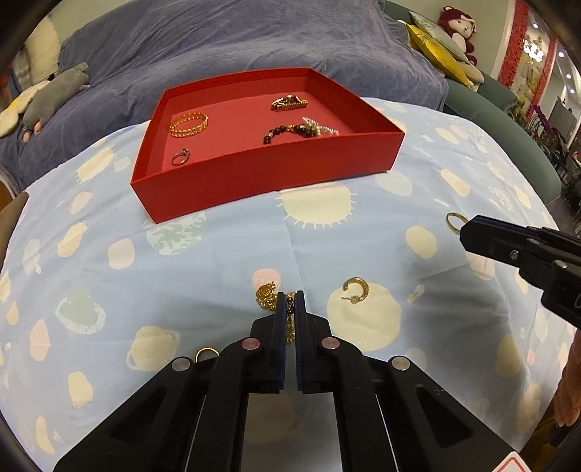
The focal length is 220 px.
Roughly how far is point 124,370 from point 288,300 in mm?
125

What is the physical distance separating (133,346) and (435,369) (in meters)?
0.209

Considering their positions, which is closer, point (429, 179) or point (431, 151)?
point (429, 179)

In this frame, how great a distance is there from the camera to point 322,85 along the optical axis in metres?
0.277

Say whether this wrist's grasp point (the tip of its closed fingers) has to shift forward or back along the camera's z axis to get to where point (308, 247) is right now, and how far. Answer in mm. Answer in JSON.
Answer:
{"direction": "forward", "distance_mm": 35}

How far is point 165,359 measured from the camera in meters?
0.113

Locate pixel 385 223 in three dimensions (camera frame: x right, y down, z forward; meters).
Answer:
(0.081, -0.018, 0.183)

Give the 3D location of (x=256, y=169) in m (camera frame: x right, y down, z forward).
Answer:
(-0.027, -0.057, 0.163)

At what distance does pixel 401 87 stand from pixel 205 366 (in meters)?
1.083

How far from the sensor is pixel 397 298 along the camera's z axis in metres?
0.147

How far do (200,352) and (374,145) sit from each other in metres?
0.212

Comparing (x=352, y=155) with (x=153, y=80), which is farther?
(x=153, y=80)

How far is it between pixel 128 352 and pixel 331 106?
36.2 centimetres

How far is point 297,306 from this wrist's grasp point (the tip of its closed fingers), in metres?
0.025

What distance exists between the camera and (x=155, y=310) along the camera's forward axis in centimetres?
12.9

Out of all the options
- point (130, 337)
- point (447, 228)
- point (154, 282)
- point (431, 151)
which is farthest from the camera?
point (431, 151)

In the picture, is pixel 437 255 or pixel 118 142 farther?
pixel 118 142

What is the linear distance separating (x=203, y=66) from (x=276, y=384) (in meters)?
0.818

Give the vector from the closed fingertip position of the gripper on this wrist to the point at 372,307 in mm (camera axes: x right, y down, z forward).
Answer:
(55, 8, 12)

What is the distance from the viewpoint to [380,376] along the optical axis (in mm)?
66

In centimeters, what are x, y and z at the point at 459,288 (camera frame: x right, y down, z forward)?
(14.5, 3.8, 15.3)

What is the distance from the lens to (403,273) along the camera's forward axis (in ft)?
0.519

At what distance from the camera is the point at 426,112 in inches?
14.27

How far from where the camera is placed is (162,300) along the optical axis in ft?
0.439

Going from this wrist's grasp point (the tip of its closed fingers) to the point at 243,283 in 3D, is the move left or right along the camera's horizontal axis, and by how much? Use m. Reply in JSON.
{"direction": "left", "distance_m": 0.032}

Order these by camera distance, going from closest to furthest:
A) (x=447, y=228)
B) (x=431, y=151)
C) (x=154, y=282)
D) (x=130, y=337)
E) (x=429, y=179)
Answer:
(x=130, y=337) → (x=154, y=282) → (x=447, y=228) → (x=429, y=179) → (x=431, y=151)

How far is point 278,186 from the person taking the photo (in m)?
0.187
